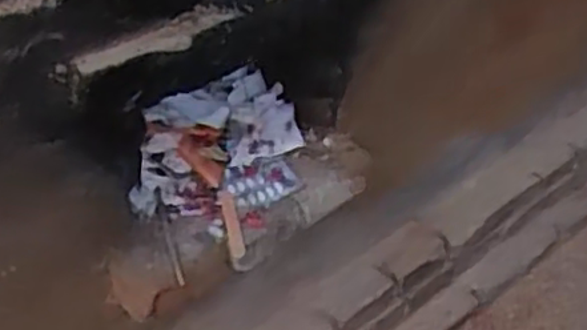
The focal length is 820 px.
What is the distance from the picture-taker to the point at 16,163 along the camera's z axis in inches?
29.04

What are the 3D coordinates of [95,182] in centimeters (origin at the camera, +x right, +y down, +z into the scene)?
(-18.9, 1.7, 79.7)

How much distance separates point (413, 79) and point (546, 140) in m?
0.426

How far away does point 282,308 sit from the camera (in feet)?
3.784

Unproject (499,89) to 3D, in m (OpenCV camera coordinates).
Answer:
(0.323, -0.118, 1.258)

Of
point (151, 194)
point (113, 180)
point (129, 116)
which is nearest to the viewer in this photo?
point (129, 116)

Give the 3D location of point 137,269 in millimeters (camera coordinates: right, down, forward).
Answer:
(-165, 111, 883)

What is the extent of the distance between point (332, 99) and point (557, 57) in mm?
514

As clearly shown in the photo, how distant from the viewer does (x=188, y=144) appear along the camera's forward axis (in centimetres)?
95.7

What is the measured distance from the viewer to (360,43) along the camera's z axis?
0.936 m

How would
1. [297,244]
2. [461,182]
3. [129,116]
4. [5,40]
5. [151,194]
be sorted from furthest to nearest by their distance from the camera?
[461,182] > [297,244] > [151,194] > [129,116] > [5,40]

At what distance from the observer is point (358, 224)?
3.834 feet

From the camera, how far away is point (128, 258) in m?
0.885

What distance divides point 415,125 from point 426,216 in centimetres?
19.3

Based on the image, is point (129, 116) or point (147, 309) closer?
point (129, 116)

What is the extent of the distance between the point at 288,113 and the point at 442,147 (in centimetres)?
31.1

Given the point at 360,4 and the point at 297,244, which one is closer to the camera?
the point at 360,4

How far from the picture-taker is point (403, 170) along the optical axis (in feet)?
3.855

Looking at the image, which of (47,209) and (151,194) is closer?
(47,209)

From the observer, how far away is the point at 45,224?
0.792m

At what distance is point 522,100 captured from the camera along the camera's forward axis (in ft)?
4.332

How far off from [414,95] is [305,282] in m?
0.314

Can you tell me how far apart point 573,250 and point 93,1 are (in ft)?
3.436
